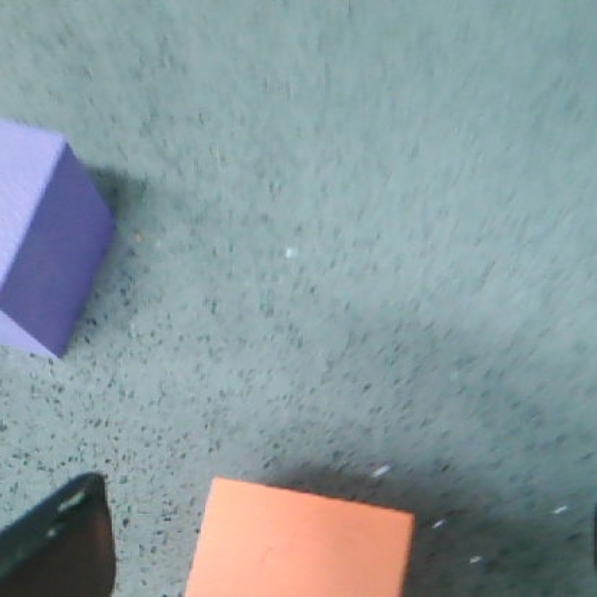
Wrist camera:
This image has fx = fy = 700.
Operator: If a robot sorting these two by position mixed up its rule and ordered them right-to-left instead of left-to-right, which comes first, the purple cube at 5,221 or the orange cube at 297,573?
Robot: The orange cube.
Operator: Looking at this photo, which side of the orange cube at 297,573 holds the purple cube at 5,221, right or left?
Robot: Left.
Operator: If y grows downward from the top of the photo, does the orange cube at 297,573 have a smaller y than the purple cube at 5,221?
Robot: No.
